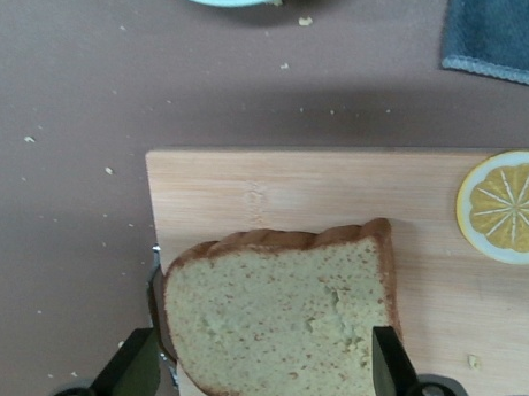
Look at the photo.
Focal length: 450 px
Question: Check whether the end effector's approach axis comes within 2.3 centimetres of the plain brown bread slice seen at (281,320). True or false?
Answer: False.

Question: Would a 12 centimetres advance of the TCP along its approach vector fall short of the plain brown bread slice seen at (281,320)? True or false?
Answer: False.

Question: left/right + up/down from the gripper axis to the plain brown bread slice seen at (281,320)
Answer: Right by 0.4 centimetres and down by 3.4 centimetres.

